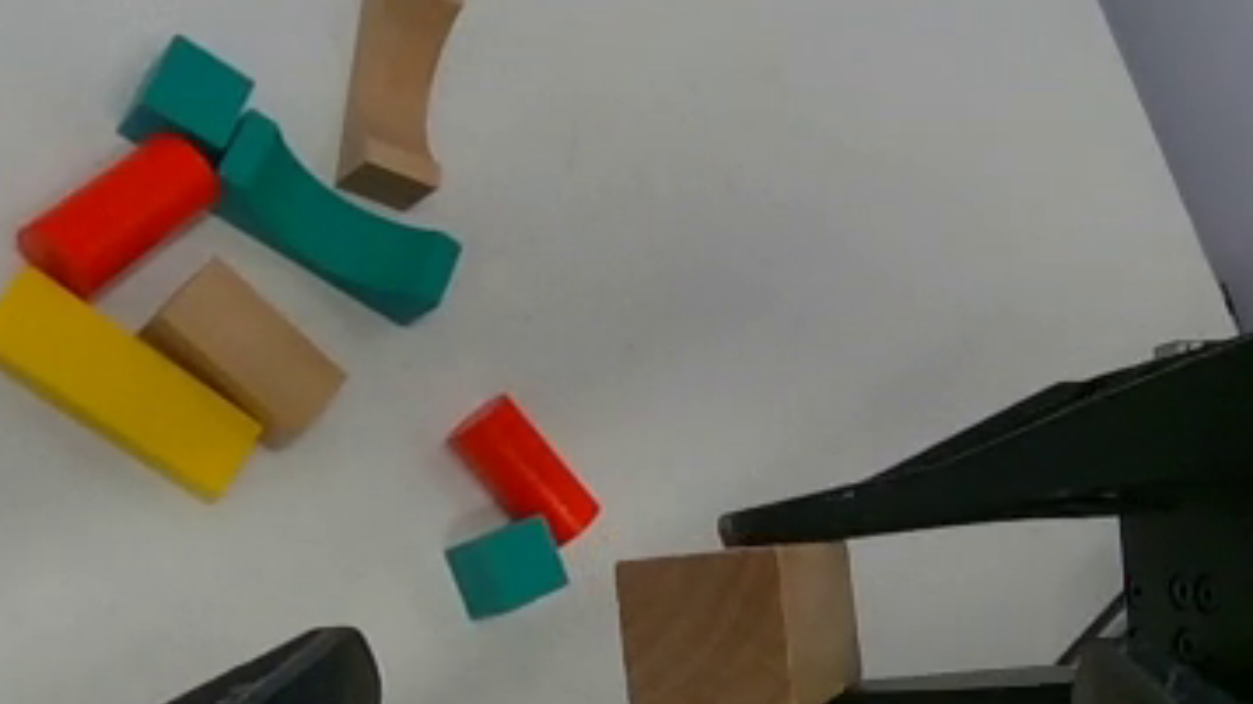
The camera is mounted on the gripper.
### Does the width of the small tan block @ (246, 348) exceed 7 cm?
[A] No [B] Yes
A

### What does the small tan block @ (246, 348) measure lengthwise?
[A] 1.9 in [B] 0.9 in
A

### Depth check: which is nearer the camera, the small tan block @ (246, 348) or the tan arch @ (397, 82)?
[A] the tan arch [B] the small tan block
B

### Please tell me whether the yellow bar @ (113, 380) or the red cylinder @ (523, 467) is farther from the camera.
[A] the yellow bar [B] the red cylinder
B

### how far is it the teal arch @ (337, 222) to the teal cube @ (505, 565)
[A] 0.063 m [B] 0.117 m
B

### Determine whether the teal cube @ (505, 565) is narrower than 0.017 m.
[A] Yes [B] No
B

